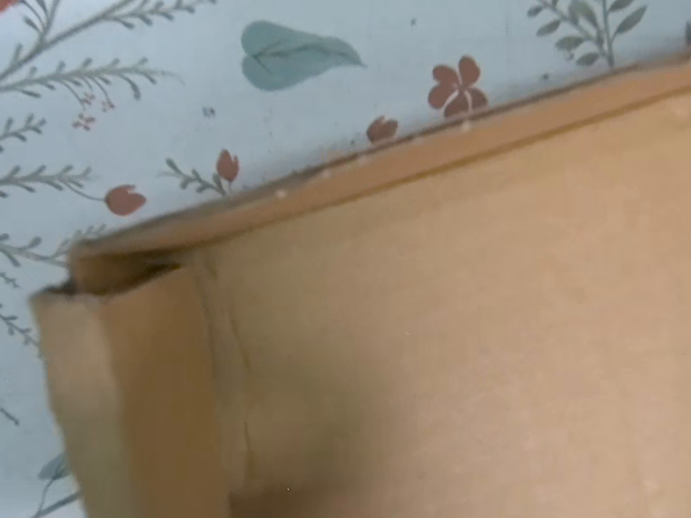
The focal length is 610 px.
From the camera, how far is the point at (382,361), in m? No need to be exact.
Approximately 0.15 m.
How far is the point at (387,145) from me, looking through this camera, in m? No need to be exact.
Approximately 0.16 m.
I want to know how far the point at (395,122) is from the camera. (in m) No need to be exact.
Approximately 0.17 m.
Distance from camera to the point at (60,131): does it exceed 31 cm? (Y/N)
N.
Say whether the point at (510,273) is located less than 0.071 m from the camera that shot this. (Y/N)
N.
